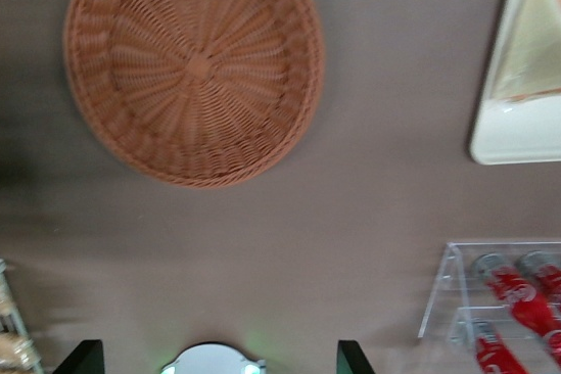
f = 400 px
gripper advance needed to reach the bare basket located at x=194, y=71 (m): 0.368
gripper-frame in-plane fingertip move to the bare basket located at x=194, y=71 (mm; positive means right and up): -59, 181
